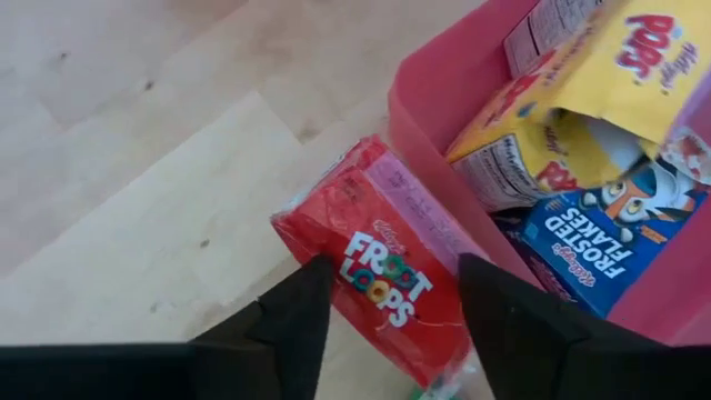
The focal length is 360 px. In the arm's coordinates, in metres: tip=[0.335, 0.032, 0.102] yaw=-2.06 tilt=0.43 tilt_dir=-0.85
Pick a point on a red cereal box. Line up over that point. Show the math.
Red cereal box: at (369, 218)
Spot straight below the gripper: (391, 266)
Offset right in the image ≈ -0.009 m
Offset up in the image ≈ 0.015 m
Image right, in the arm's axes = (cos(yaw), sin(yaw)) = (cos(-2.06), sin(-2.06)) = (-0.470, -0.883)
Image up, in the arm's axes = (-sin(yaw), cos(yaw)) = (0.883, -0.470)
Move = offset right × image right + offset up × image up = -0.009 × (-0.470, -0.883) + 0.015 × (0.883, -0.470) = (0.017, 0.001) m
Target = tip + move = (0.335, 0.032) + (0.017, 0.001) = (0.352, 0.033) m
Length of the move = √(0.017² + 0.001²) = 0.017 m
Lined up to begin with (within 0.02 m)? 0.017 < 0.02, so yes
